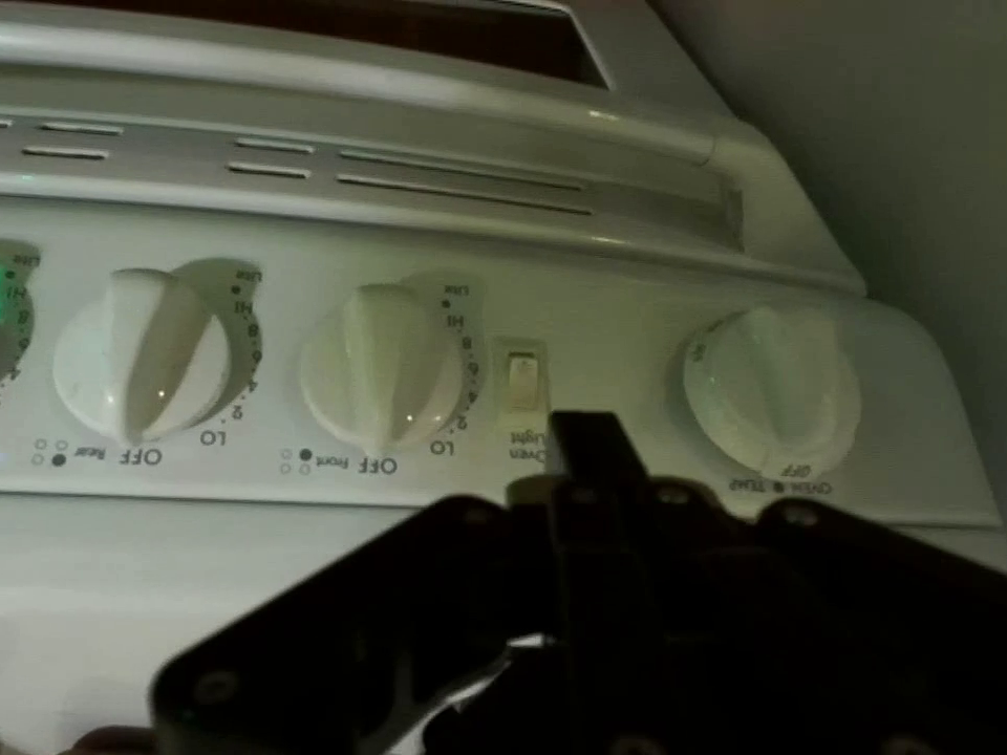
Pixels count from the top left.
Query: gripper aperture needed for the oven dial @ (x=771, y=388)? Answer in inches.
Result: about 2.0 in
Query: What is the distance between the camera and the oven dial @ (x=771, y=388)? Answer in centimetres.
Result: about 24.3 cm
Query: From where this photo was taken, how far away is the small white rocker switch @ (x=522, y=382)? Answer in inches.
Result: about 10.0 in
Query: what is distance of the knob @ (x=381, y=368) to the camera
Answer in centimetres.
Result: about 22.3 cm
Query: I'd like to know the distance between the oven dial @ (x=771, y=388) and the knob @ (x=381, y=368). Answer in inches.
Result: about 4.9 in
